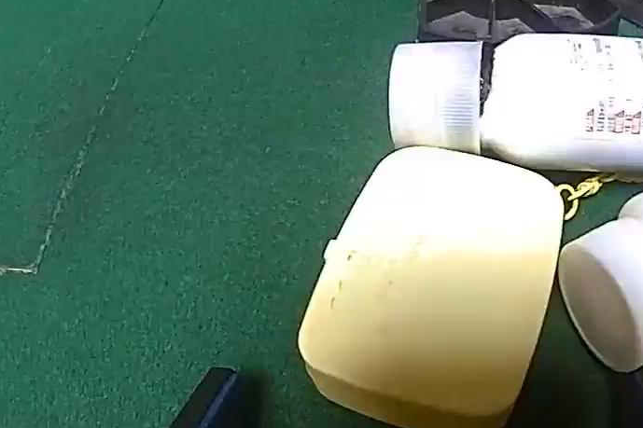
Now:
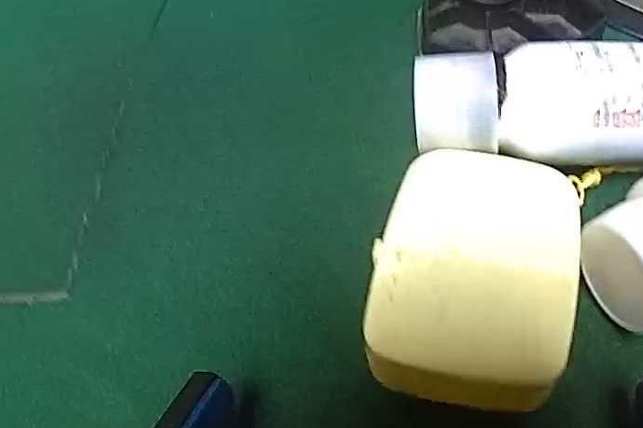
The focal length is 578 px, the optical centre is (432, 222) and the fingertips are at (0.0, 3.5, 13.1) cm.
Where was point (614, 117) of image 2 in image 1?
[610, 119]
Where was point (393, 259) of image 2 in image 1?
[342, 263]
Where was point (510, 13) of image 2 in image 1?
[519, 2]
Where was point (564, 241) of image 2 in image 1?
[535, 257]
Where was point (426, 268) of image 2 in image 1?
[376, 275]
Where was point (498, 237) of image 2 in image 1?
[455, 249]
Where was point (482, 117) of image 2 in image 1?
[461, 111]
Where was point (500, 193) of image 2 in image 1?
[471, 197]
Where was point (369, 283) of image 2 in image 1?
[314, 287]
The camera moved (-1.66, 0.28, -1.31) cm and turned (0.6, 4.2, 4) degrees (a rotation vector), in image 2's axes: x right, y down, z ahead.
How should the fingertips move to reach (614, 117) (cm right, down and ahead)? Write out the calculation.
In image 1: (610, 119)
Lens distortion: small
Without the rotation = (610, 119) rotated by (-0.6, -4.2, -4) degrees = (557, 117)
Disparity in x = 557 - 614 = -57 px
Pixels from centre = 557 - 432 = 125 px
Depth = (focal length · move right - pixels from centre · move ahead) / disparity = (578 · (-1.66) - 125 · (-1.31)) / (-57) = (-959.48 - (-163.75)) / (-57) = -795.73 / (-57) = 14.0 cm
Right of the camera ≈ 4.6 cm
Down from the camera ≈ -2.7 cm
Offset = (right, down, depth) - fingertips = (4.6, -2.7, 14.0) - (0.0, 3.5, 13.1) = (4.6, -6.2, 0.9) cm
Between the fingers? no
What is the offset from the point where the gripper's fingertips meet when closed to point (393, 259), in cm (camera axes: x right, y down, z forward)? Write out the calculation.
In image 1: (342, 263)
Lens distortion: small
Without the rotation = (342, 263) rotated by (-0.6, -4.2, -4) degrees = (301, 277)
Disparity in x = 301 - 393 = -92 px
Pixels from centre = 301 - 432 = -131 px
Depth = (focal length · move right - pixels from centre · move ahead) / disparity = (578 · (-1.66) - (-131) · (-1.31)) / (-92) = (-959.48 - 171.61) / (-92) = -1131.09 / (-92) = 12.3 cm
Right of the camera = (x - centre x) · depth / focal length = (393 - 432) · 12.3 / 578 = -0.8 cm
Down from the camera = (y - centre y) · depth / focal length = (259 - 222) · 12.3 / 578 = 0.8 cm
Offset = (right, down, depth) - fingertips = (-0.8, 0.8, 12.3) - (0.0, 3.5, 13.1) = (-0.8, -2.7, -0.8) cm
Between the fingers? no
